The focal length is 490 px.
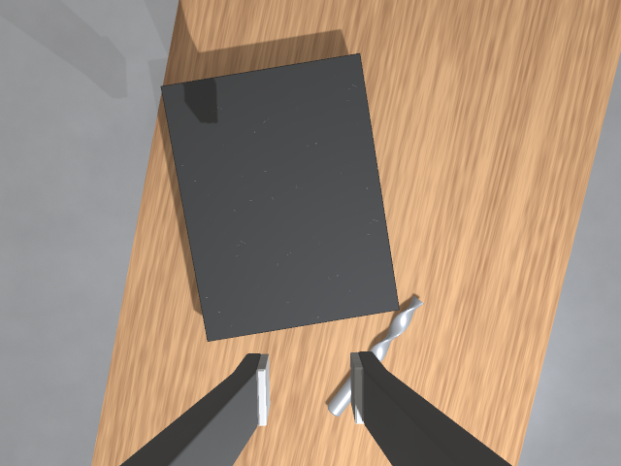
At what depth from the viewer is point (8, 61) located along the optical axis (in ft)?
1.21

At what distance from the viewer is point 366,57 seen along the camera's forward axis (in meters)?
0.38

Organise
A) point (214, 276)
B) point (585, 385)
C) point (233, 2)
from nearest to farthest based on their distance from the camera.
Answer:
point (214, 276) → point (233, 2) → point (585, 385)

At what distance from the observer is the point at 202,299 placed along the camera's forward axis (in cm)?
34.2

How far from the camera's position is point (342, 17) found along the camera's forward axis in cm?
37.2

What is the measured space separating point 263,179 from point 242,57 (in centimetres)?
10.4

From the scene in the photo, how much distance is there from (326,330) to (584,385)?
8.32 inches

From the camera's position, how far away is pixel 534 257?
1.274ft

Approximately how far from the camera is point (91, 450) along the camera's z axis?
1.287 feet

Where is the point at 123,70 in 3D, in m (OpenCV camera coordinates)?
(-0.141, -0.123, 0.372)

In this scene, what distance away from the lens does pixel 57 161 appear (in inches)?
14.79

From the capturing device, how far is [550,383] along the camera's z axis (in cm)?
39.6

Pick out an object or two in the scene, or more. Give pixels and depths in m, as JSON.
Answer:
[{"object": "box", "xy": [281, 196], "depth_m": 0.338}]

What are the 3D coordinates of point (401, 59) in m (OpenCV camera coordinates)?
(0.069, -0.131, 0.375)

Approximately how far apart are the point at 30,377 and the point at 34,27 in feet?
0.88

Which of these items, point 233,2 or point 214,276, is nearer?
point 214,276

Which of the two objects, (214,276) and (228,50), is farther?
(228,50)

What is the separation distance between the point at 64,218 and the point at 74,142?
0.194 feet
